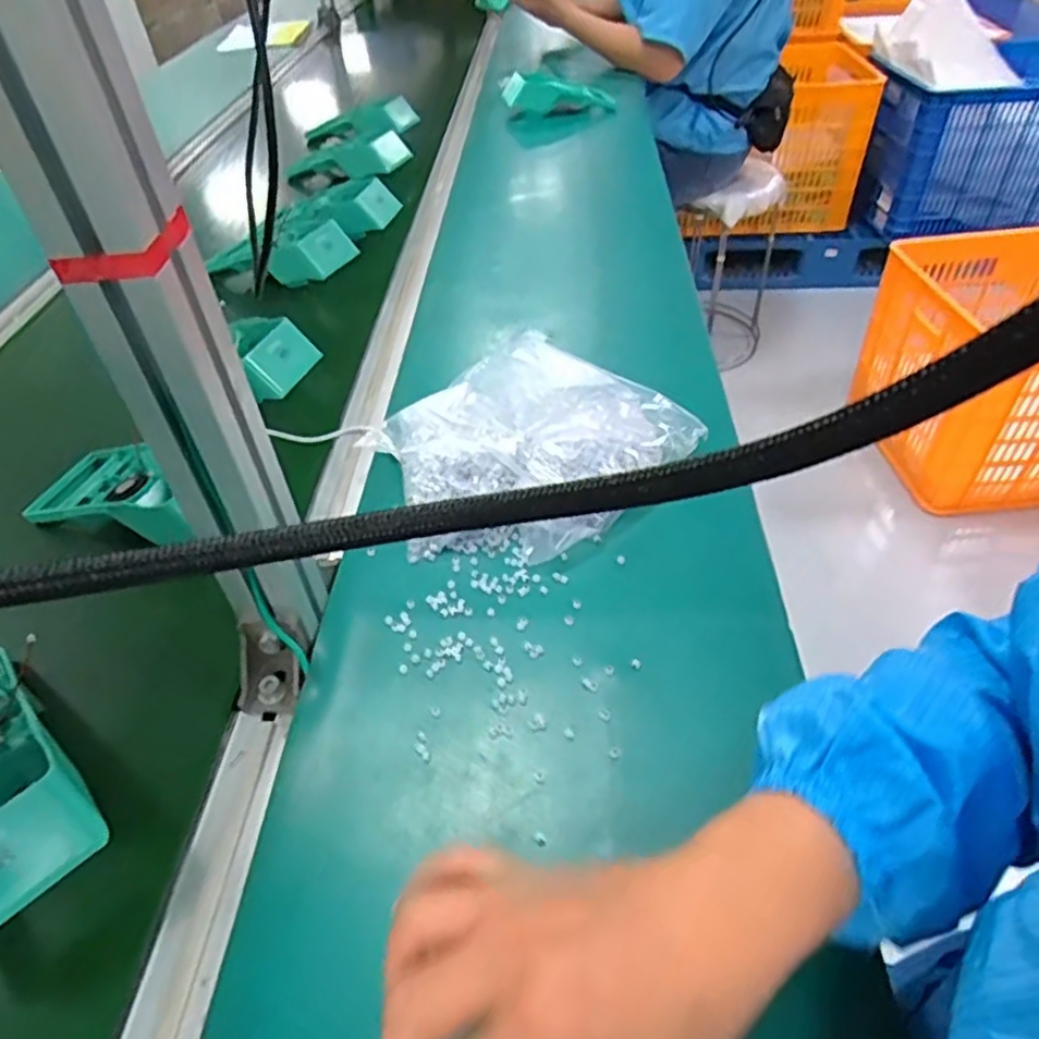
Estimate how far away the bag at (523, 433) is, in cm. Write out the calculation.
Opposite edges: (379, 439), (705, 439)
Actual size ≈ 25.0 cm
Size in the image = 705 - 379 = 326 px
Focal length ≈ 720 px
Distance = focal length * actual size / size in the image = 720 * 25.0 / 326 = 55.2 cm
